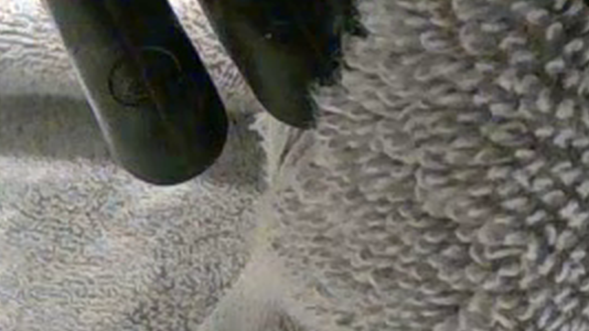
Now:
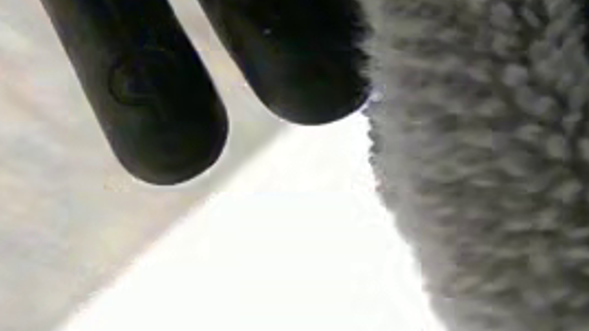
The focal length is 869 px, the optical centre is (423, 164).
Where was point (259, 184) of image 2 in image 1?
out of view
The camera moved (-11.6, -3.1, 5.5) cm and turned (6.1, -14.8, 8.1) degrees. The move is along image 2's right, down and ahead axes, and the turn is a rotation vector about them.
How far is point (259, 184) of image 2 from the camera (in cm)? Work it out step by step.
In image 1: out of view, so can't triangulate
Depth by eye ≈ 62.8 cm
